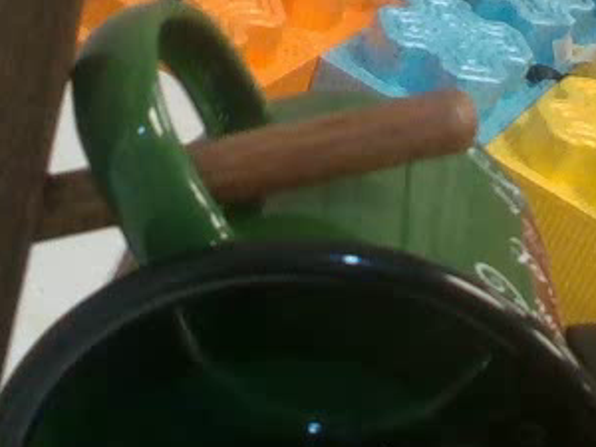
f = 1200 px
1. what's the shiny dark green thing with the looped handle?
a green mug
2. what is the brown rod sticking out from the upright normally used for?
It's normally used for hanging mugs or cups by their handles.
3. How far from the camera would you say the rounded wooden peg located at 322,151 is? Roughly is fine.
16 cm
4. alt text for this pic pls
A glossy green mug hangs by its handle on a wooden peg, with orange, blue and yellow objects behind it.
